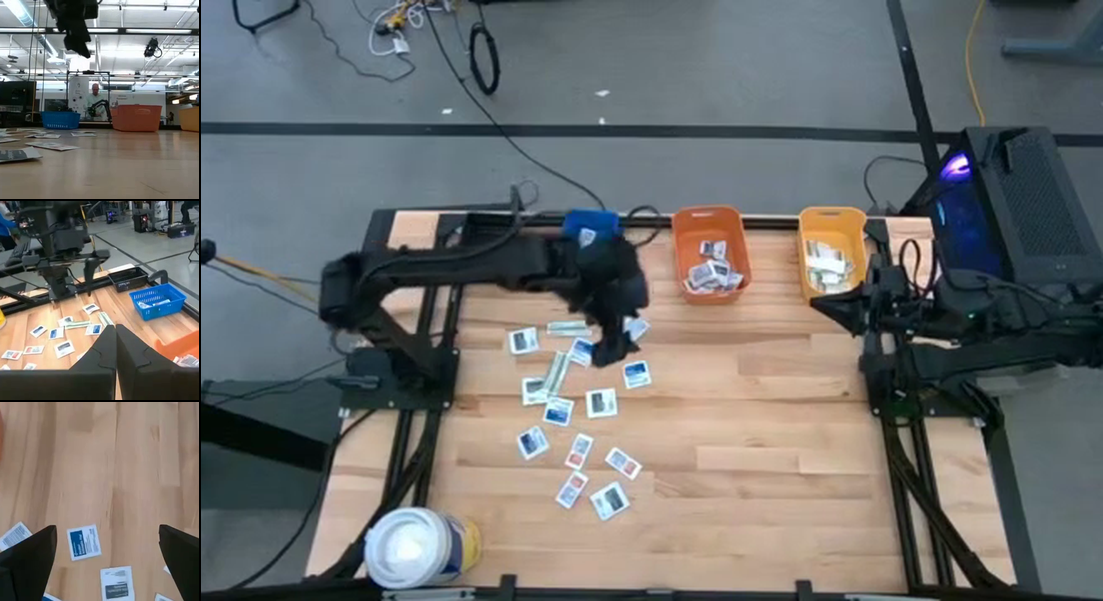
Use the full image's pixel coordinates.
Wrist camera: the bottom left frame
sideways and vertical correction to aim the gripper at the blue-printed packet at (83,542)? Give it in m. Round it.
left 0.03; down 0.10

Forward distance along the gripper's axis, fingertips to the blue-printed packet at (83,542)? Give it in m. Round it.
0.16

